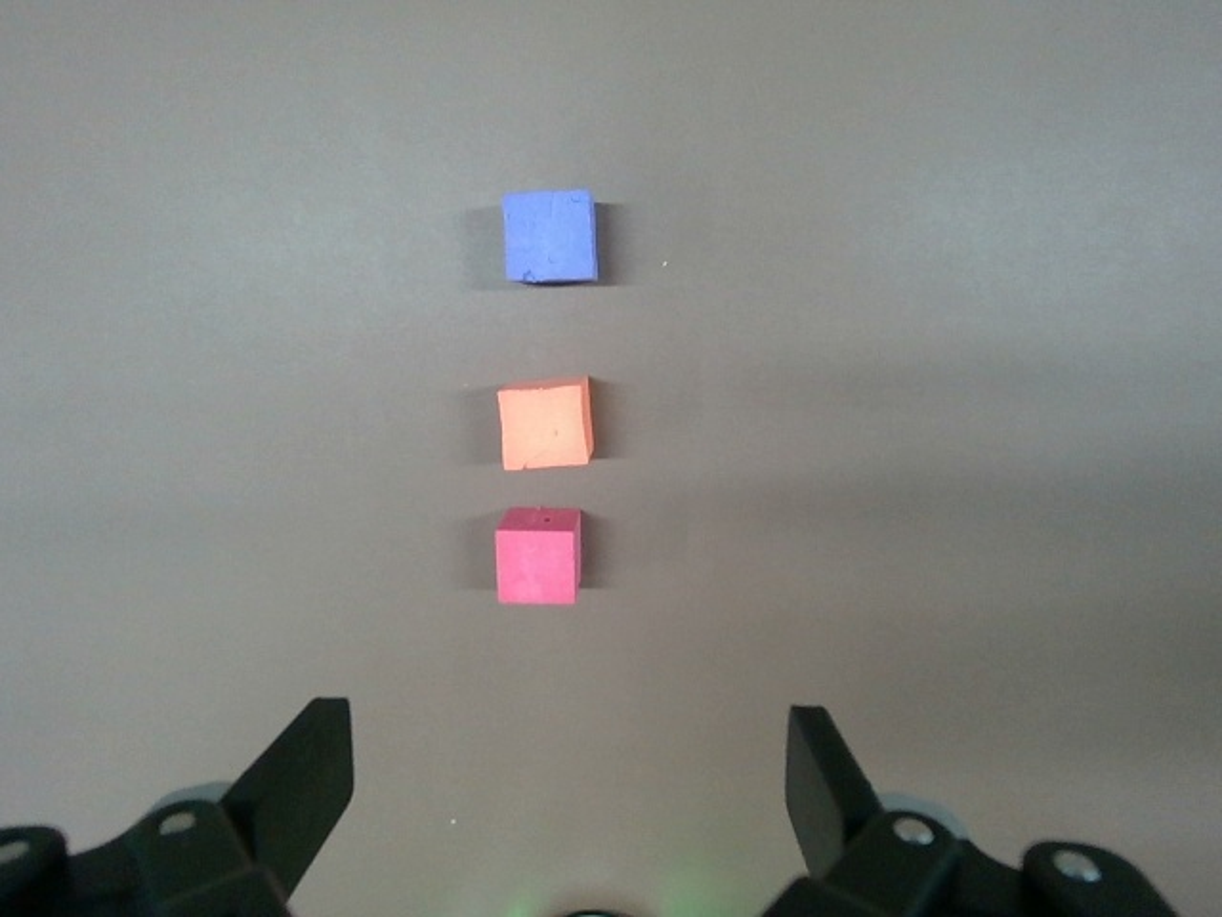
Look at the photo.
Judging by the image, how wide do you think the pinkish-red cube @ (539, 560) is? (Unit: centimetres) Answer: For the pinkish-red cube @ (539, 560), the width is 6.5 centimetres.
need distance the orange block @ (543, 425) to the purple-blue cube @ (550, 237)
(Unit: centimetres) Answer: The straight-line distance between the orange block @ (543, 425) and the purple-blue cube @ (550, 237) is 13.1 centimetres.
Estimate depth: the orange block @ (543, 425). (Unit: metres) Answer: From where the picture was taken, the orange block @ (543, 425) is about 0.536 metres away.
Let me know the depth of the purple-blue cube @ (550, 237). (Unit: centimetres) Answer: The depth of the purple-blue cube @ (550, 237) is 51.1 centimetres.
